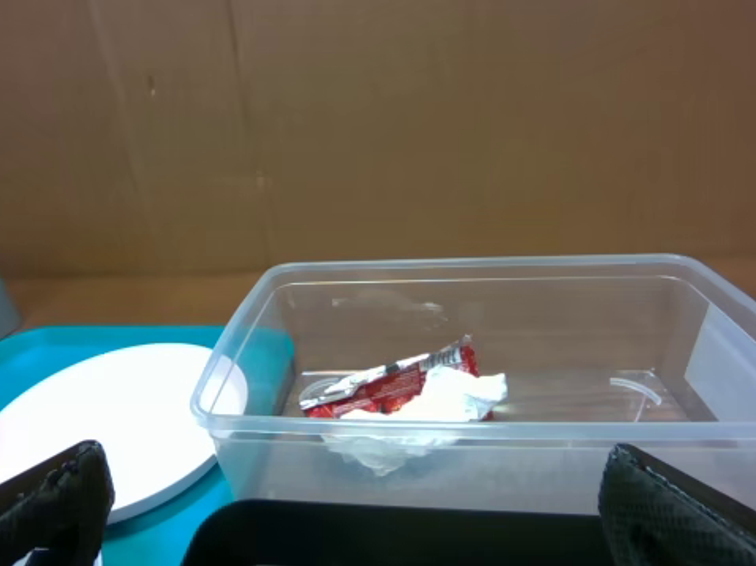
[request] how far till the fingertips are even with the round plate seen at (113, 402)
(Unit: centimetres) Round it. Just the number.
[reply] 26
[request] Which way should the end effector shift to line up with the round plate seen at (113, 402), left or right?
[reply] left
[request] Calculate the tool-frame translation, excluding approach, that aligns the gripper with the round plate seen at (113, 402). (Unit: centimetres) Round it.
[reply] left: 19, then down: 19
